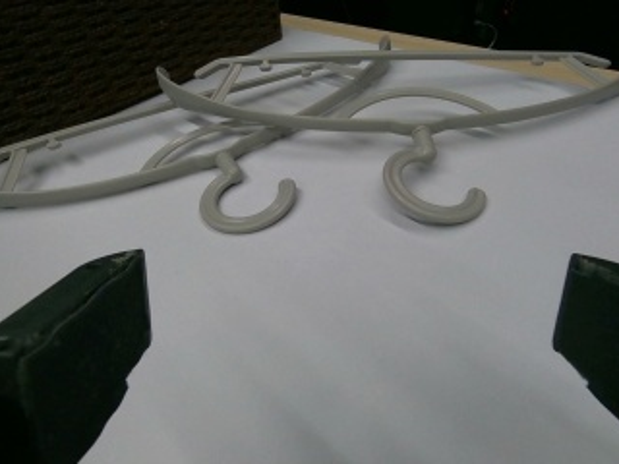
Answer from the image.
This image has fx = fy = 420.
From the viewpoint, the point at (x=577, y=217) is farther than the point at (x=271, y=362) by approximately 44 mm.
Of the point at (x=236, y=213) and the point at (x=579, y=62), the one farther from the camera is the point at (x=579, y=62).
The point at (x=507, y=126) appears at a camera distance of 315 mm.
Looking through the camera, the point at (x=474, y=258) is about 224 mm away.
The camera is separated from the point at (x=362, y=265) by 230 mm.
